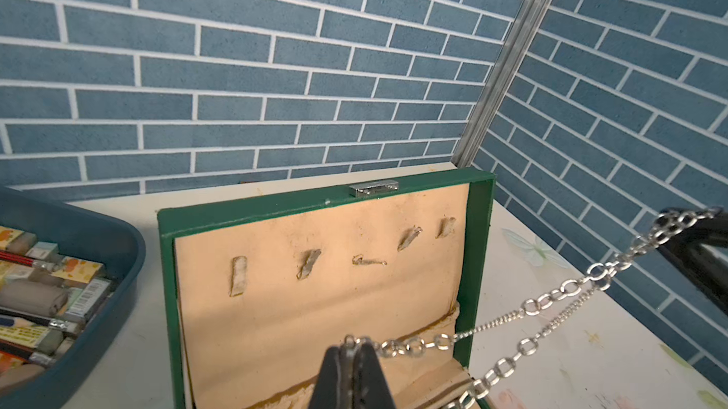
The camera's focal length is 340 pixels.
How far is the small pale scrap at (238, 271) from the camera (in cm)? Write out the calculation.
Actual size ≈ 1.9 cm
Opposite edges: (237, 295), (240, 256)
Apparent size = sqrt((240 - 237)^2 + (295 - 256)^2) = 39 px
Distance = focal length * actual size / apparent size = 340 * 1.9 / 39 = 16.6 cm
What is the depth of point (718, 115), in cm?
45.2
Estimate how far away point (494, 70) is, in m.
0.694
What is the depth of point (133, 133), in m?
0.412
